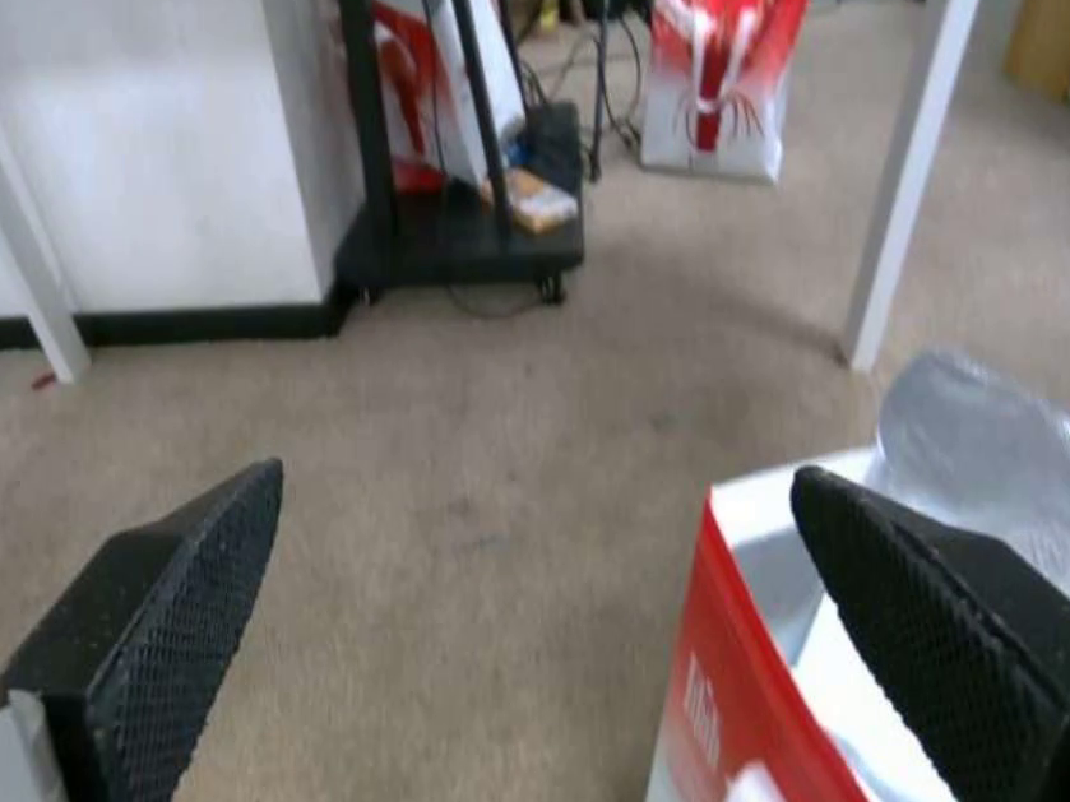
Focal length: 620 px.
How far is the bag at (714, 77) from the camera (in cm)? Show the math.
Physical size ≈ 26.5 cm
Edge pixels: (651, 71), (786, 85)
Size in pixels = sqrt((786 - 651)^2 + (85 - 71)^2) = 136 px
Depth = focal length * physical size / size in pixels = 620 * 26.5 / 136 = 120.8 cm
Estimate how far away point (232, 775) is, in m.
0.537
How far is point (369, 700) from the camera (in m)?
0.580
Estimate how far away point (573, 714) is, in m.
0.554
